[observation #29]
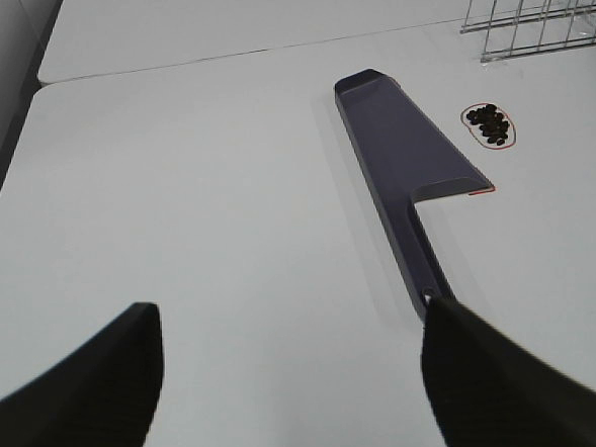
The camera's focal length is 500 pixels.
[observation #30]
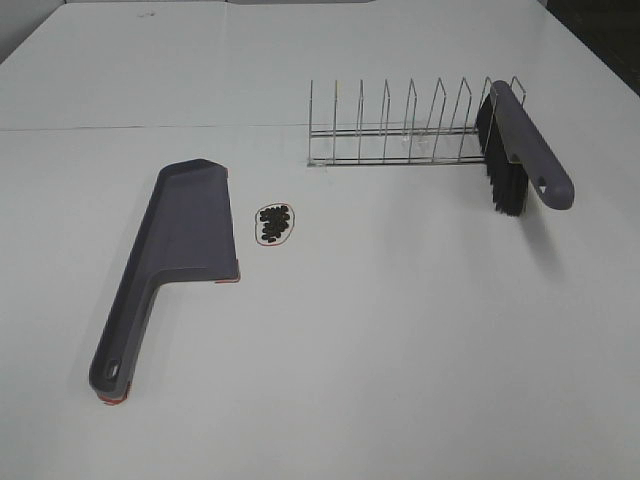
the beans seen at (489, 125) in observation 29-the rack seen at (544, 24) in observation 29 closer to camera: the beans
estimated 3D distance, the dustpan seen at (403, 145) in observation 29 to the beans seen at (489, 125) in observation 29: 9.2 cm
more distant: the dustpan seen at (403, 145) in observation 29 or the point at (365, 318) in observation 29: the dustpan seen at (403, 145) in observation 29
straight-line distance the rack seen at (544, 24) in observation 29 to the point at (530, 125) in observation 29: 18.9 cm
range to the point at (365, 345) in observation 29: 38.1 cm
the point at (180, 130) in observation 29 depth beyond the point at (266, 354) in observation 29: 17.5 cm
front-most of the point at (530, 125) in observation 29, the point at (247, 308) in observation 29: the point at (247, 308) in observation 29
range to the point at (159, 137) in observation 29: 55.1 cm
